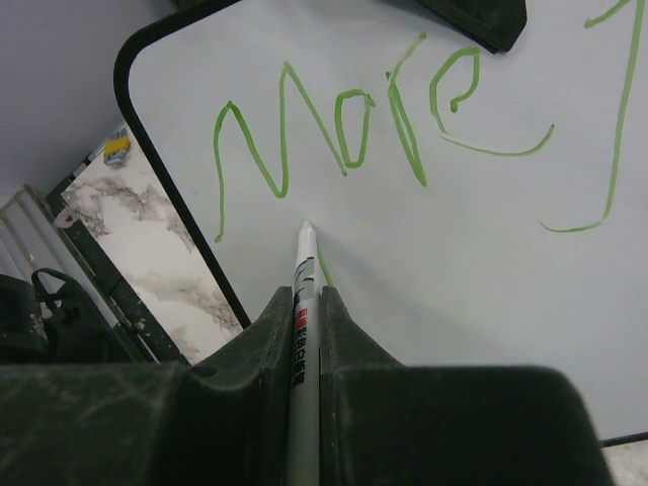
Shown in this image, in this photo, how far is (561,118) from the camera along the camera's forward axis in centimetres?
15.8

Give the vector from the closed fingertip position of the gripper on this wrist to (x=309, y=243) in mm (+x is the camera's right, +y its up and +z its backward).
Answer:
(-1, 20, -19)

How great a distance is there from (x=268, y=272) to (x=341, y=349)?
0.109 metres

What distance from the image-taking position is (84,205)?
488 mm

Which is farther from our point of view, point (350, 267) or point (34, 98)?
point (34, 98)

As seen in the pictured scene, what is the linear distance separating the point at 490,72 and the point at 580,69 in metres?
0.034

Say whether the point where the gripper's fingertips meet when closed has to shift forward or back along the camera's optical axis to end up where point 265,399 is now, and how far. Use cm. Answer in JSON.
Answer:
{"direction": "back", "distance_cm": 7.4}

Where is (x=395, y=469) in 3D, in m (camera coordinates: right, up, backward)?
(0.005, -0.018, -0.031)

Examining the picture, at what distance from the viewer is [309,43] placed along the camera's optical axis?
14.8cm

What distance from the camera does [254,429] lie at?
6.4cm

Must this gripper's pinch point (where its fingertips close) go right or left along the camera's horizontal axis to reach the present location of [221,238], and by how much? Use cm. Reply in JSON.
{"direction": "left", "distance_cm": 4.3}

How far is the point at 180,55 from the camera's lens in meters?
0.151

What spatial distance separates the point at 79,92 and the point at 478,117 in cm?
53.2

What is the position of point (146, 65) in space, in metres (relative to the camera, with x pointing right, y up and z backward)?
(-0.070, 0.070, -0.153)

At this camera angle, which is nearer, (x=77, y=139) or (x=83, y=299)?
(x=83, y=299)

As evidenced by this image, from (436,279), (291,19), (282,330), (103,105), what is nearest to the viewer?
(282,330)

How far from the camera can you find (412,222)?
17.9 cm

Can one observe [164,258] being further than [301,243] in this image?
Yes

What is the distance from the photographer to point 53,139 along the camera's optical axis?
518 millimetres

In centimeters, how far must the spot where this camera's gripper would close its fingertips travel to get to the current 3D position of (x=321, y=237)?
4.1

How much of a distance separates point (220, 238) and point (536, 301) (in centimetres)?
15.7

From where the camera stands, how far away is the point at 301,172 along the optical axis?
0.557 feet

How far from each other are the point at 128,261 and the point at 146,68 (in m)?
0.327

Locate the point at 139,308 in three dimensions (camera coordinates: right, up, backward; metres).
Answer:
(-0.197, -0.066, -0.415)

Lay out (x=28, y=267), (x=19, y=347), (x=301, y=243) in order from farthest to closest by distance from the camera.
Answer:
(x=28, y=267)
(x=19, y=347)
(x=301, y=243)

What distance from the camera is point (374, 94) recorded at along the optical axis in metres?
0.156

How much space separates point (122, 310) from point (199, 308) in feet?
0.355
